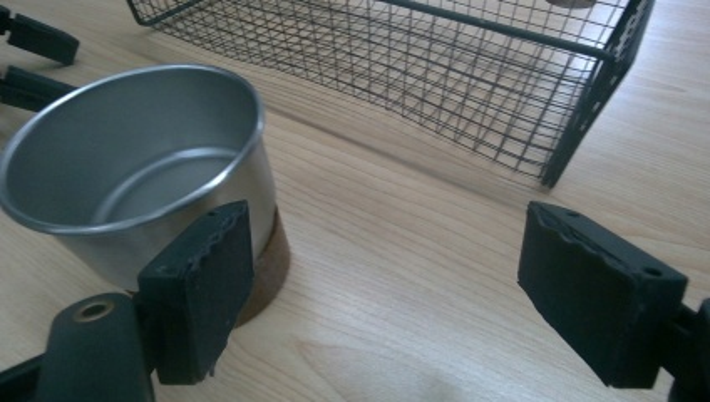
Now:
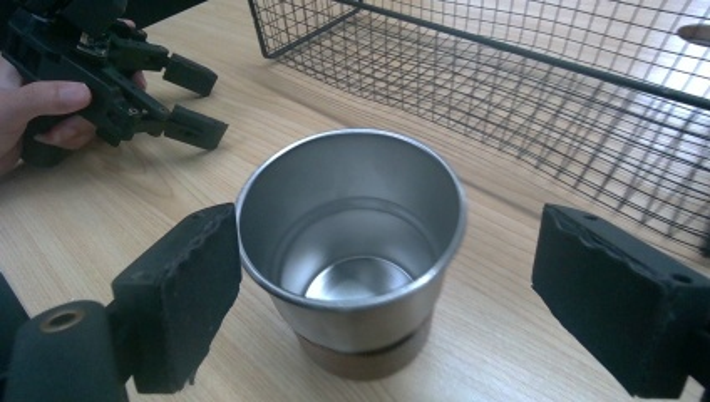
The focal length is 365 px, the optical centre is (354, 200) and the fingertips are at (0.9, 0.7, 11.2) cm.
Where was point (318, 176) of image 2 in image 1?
[141, 122]
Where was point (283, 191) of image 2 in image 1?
[96, 139]
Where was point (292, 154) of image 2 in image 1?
[97, 95]
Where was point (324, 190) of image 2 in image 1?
[151, 137]
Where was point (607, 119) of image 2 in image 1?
[476, 72]
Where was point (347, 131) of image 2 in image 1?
[166, 68]
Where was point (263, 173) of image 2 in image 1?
[58, 113]
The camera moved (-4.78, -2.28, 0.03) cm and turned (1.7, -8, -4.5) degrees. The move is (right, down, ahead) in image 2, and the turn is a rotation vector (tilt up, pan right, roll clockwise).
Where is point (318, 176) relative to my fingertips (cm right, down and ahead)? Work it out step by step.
In image 1: (141, 122)
Lens distortion: small
Without the rotation = (141, 122) rotated by (-1.7, 8, 4.5) degrees = (211, 125)
Parallax in x = 211 - 318 = -107 px
Pixels from centre = 211 - 354 = -143 px
Depth = (focal length * move right - pixels from centre * move ahead) / parallax = (365 * (-4.78) - (-143) * 0.03) / (-107) = (-1744.7 - (-4.29)) / (-107) = -1740.41 / (-107) = 16.3 cm
Right of the camera = (x - centre x) * depth / focal length = (318 - 354) * 16.3 / 365 = -1.6 cm
Down from the camera = (y - centre y) * depth / focal length = (176 - 200) * 16.3 / 365 = -1.1 cm
From the fingertips = (right, down, depth) - fingertips = (-1.6, -1.1, 16.3) - (0.9, 0.7, 11.2) = (-2.5, -1.8, 5.1) cm
Would the fingertips close on that exact spot? no
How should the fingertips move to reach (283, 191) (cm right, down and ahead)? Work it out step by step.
In image 1: (96, 139)
Lens distortion: small
Without the rotation = (96, 139) rotated by (-1.7, 8, 4.5) degrees = (171, 138)
Parallax in x = 171 - 283 = -112 px
Pixels from centre = 171 - 354 = -183 px
Depth = (focal length * move right - pixels from centre * move ahead) / parallax = (365 * (-4.78) - (-183) * 0.03) / (-112) = (-1744.7 - (-5.49)) / (-112) = -1739.21 / (-112) = 15.5 cm
Right of the camera = (x - centre x) * depth / focal length = (283 - 354) * 15.5 / 365 = -3.0 cm
Down from the camera = (y - centre y) * depth / focal length = (191 - 200) * 15.5 / 365 = -0.4 cm
From the fingertips = (right, down, depth) - fingertips = (-3.0, -0.4, 15.5) - (0.9, 0.7, 11.2) = (-3.9, -1.1, 4.3) cm
Would the fingertips close on that exact spot? no
